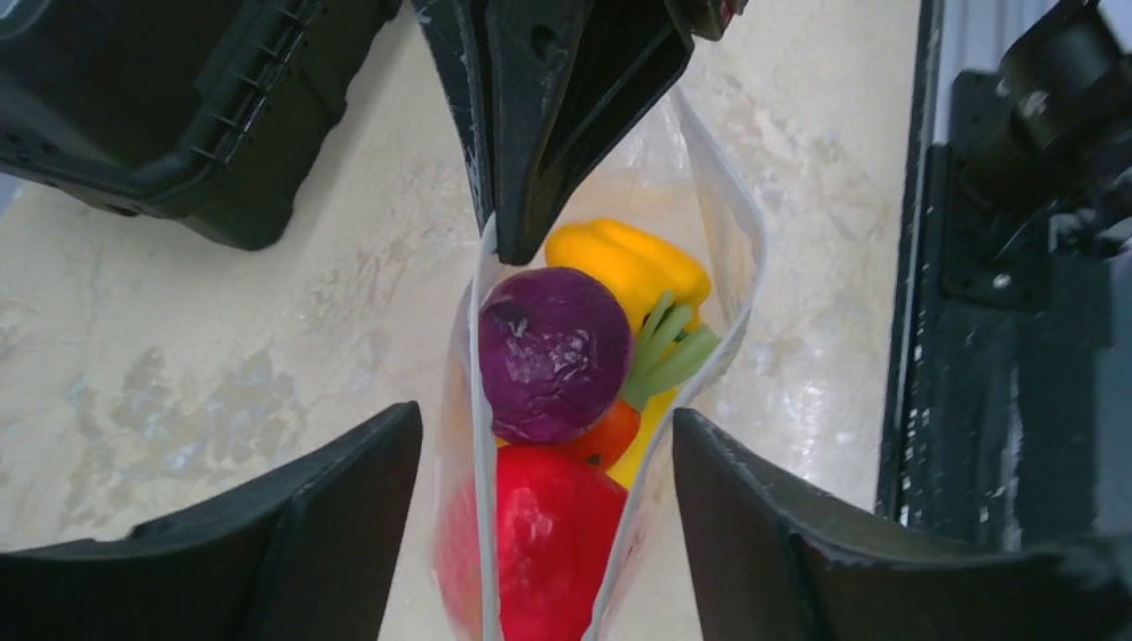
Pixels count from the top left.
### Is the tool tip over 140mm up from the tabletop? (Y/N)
Y

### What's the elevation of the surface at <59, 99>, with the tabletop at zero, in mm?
177mm

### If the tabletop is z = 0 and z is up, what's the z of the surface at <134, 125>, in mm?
148mm

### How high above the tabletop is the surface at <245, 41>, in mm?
125mm

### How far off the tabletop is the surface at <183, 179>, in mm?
113mm

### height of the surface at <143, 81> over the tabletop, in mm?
158mm

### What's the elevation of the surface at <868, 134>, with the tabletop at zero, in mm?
0mm

